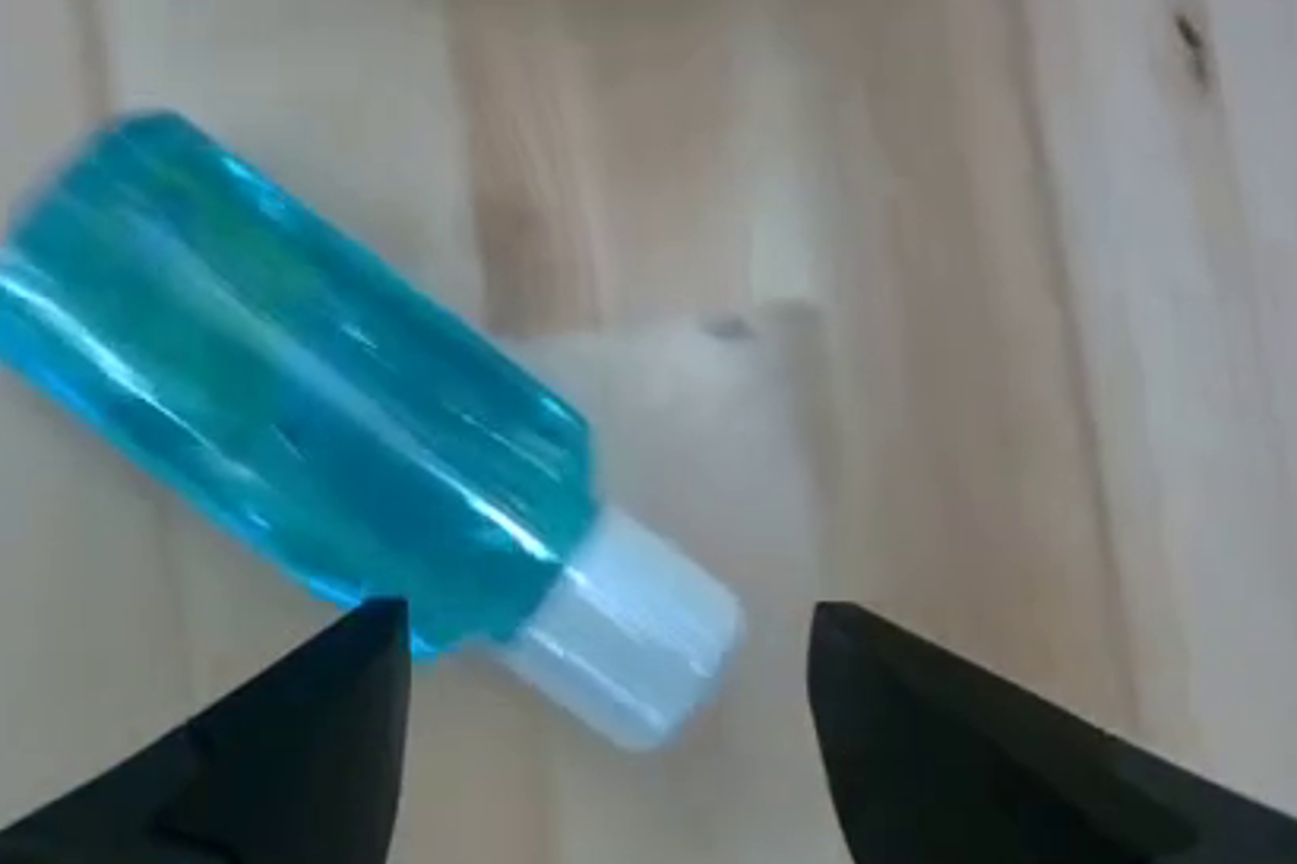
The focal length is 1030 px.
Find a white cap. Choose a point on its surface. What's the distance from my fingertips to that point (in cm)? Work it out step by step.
Where the fingertips would meet: at (611, 640), depth ≈ 10.9 cm
White cap: at (624, 631), depth ≈ 11.8 cm
Forward = object depth − fingertip depth = 11.8 − 10.9 = 0.9 cm
Right of the fingertips ≈ 0.2 cm
Down from the fingertips ≈ 0.0 cm
Total distance = √(forward² + right² + down²) = √(0.9² + 0.2² + 0.0²) = 0.9 cm
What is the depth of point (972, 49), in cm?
13.8
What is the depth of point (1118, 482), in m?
0.137
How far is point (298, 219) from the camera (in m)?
0.117
